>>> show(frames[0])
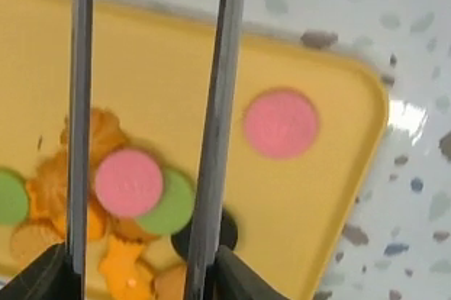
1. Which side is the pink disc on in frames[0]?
Left
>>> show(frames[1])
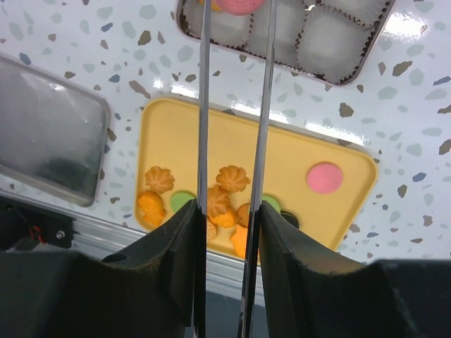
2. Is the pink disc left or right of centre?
Right
